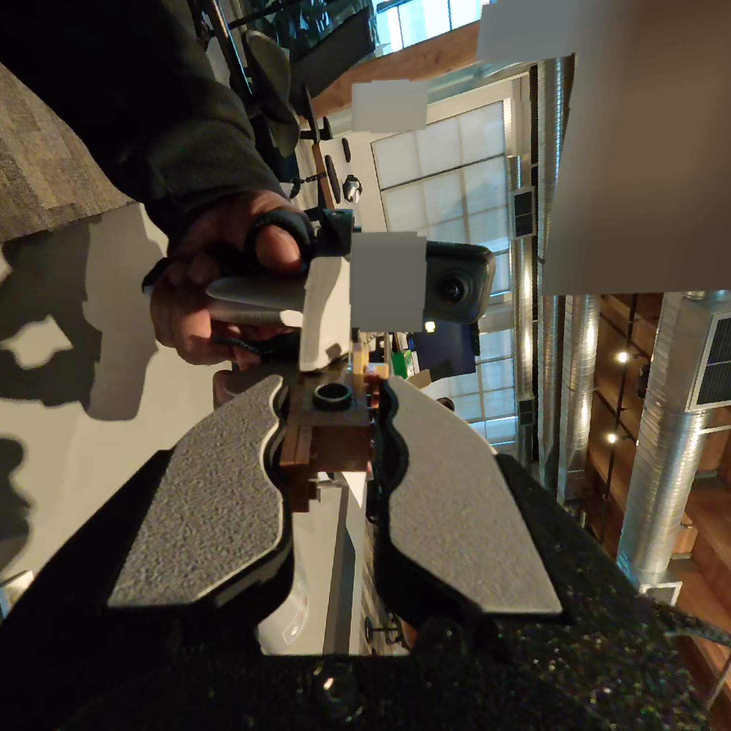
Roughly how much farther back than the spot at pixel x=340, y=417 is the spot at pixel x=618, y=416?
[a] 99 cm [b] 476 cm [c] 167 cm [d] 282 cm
b
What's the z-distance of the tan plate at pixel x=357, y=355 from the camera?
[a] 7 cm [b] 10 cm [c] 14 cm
c
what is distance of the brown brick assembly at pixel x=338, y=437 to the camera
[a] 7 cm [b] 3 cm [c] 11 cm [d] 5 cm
c
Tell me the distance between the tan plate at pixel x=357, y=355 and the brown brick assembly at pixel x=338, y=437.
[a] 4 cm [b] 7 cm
a
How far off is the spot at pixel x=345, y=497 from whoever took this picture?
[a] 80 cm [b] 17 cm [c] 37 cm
a
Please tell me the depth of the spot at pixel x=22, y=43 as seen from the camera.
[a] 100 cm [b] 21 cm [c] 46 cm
b
